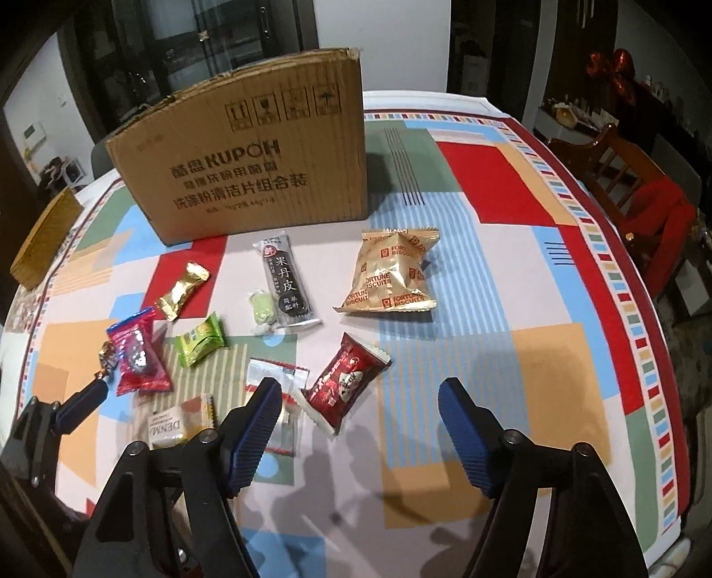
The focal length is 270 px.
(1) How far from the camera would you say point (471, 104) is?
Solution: 45.7 cm
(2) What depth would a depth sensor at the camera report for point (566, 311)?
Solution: 18.9 cm
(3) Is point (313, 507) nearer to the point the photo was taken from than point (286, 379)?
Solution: yes
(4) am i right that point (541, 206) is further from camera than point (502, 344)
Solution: yes
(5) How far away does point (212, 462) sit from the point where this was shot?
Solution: 6.2 cm
